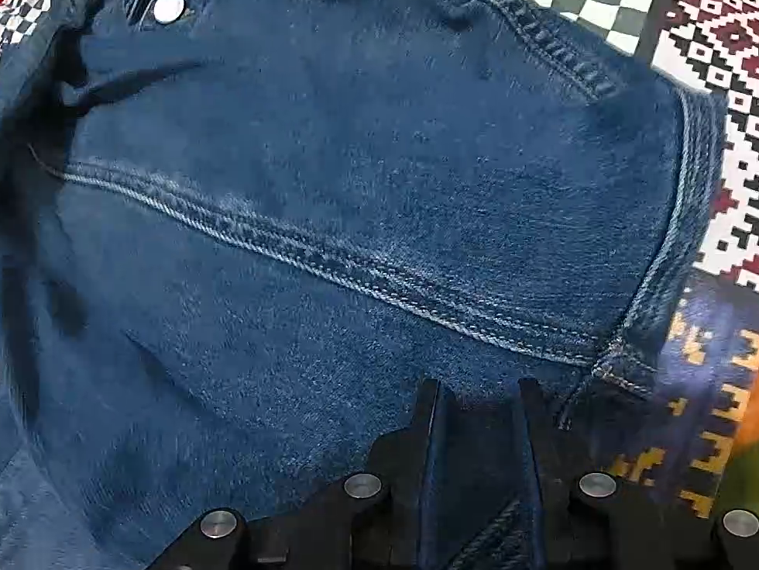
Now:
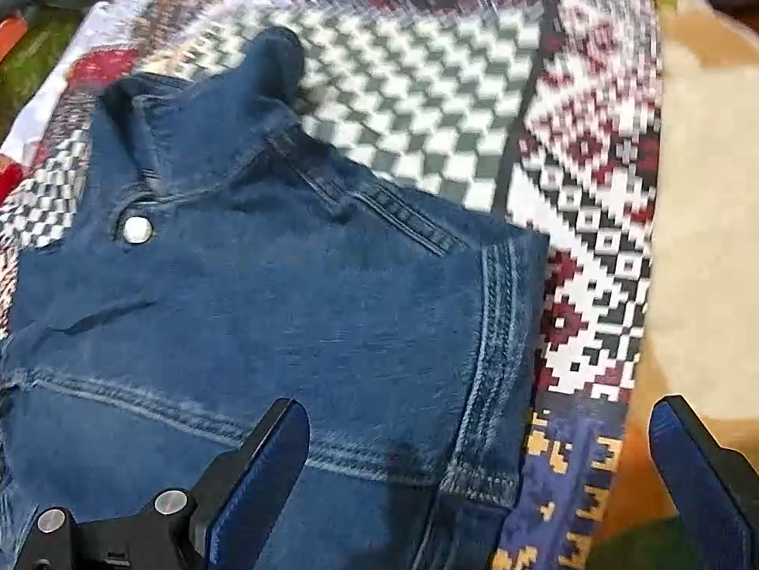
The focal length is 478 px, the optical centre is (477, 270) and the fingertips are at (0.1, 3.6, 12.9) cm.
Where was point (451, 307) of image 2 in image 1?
[636, 148]
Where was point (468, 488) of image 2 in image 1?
[622, 374]
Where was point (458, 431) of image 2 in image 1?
[632, 301]
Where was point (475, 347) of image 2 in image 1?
[669, 201]
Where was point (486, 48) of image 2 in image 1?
out of view
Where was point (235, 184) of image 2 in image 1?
out of view
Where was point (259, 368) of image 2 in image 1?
[342, 179]
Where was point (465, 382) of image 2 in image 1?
[652, 241]
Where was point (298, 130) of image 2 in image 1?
out of view
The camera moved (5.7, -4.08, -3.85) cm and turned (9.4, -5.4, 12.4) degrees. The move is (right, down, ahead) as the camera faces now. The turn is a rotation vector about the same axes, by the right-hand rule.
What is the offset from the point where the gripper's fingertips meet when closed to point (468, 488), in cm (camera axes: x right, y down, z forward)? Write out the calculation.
In image 1: (622, 374)
Lens distortion: large, but it has little effect on this depth
With the camera's turn undone = (622, 374) rotated by (-9.4, 5.4, -12.4) degrees = (710, 423)
Disparity in x = 710 - 468 = 242 px
Pixels from centre = 710 - 477 = 233 px
Depth = (focal length * move right - pixels from centre * move ahead) / disparity = (478 * 5.7 - 233 * (-3.85)) / 242 = (2724.6 - (-897.05)) / 242 = 3621.65 / 242 = 15.0 cm
Right of the camera: about -0.3 cm
Down from the camera: about 7.4 cm
From the fingertips = (right, down, depth) - fingertips = (-0.3, 7.4, 15.0) - (0.1, 3.6, 12.9) = (-0.4, 3.8, 2.1) cm
Between the fingers? no
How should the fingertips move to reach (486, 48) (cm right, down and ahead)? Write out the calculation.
In image 1: out of view, so can't triangulate
Estimated depth: about 26.9 cm
Right of the camera: about 0.5 cm
Down from the camera: about -13.5 cm
From the fingertips = (right, down, depth) - fingertips = (0.5, -13.5, 26.9) - (0.1, 3.6, 12.9) = (0.4, -17.1, 14.0) cm
Between the fingers? no
